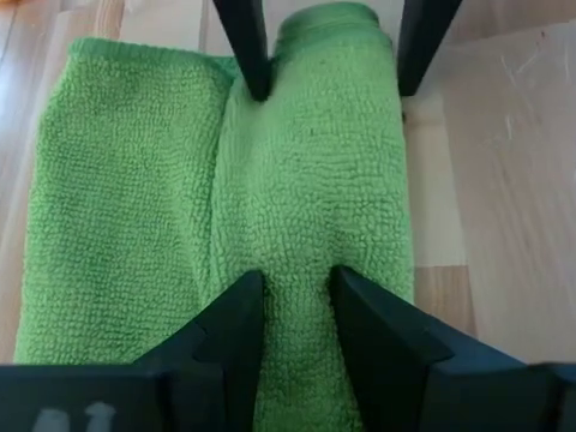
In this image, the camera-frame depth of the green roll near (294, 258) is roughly 102 millimetres.
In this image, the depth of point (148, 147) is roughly 127 millimetres.
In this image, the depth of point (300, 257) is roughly 102 millimetres.
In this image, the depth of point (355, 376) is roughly 91 millimetres.
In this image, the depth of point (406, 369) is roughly 66 millimetres.
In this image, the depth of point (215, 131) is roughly 125 millimetres.
